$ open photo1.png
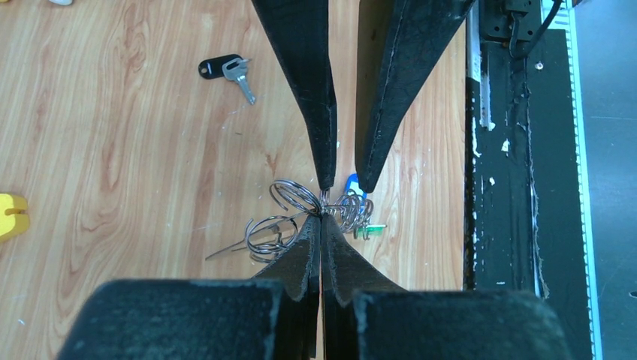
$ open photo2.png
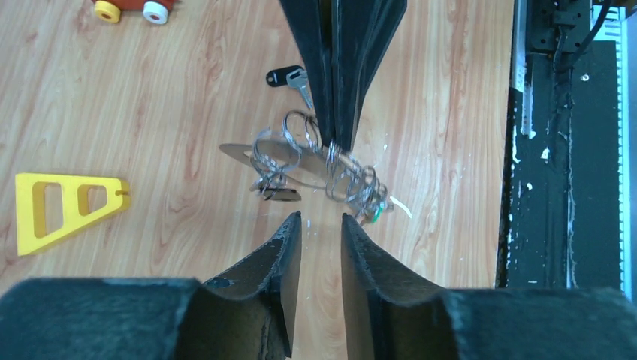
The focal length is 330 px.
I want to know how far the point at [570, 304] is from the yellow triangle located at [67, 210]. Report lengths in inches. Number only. 18.2
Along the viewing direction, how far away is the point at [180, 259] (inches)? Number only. 14.5
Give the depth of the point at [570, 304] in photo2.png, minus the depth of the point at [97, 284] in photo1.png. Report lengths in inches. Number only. -10.5
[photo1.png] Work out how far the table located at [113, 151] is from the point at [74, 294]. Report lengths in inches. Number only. 5.5
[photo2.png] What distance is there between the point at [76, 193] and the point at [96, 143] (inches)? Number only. 2.6
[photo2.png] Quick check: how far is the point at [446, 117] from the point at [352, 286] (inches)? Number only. 13.4
